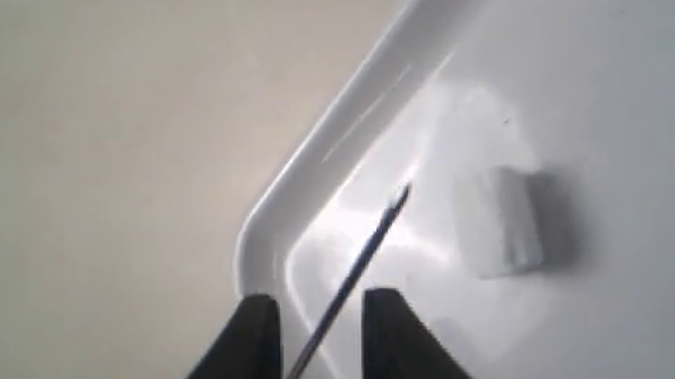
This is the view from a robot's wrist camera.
hand-cam up/down offset from the gripper's centerline to the tray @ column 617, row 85: up 30 mm
the metal skewer lateral position vs fingertips: right 24 mm
the white block @ column 493, row 207 distance from fingertips: 75 mm
fingers to the metal skewer forward along the gripper's axis: 96 mm
the tray left-right relation to gripper: right
